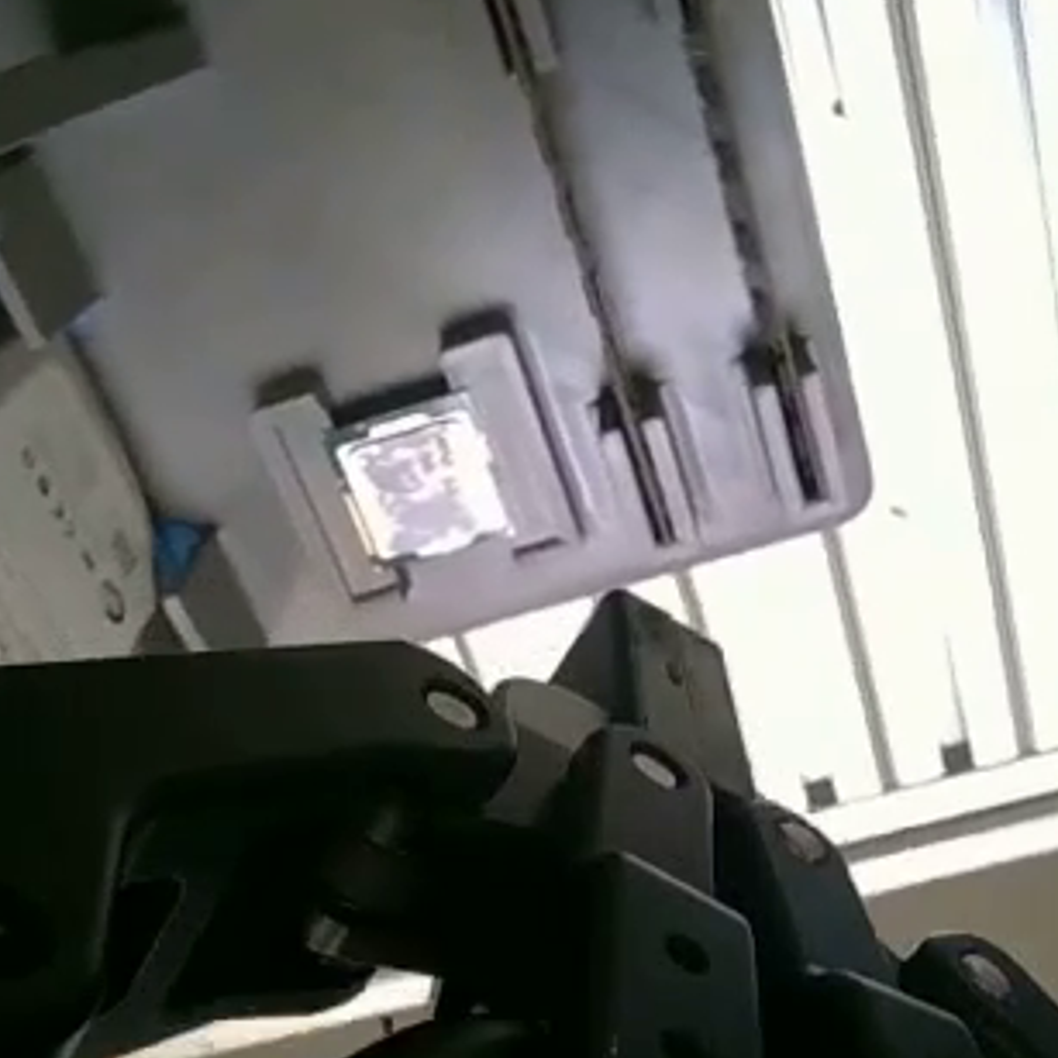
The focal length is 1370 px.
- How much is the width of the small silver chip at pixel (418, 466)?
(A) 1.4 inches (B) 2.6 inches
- A
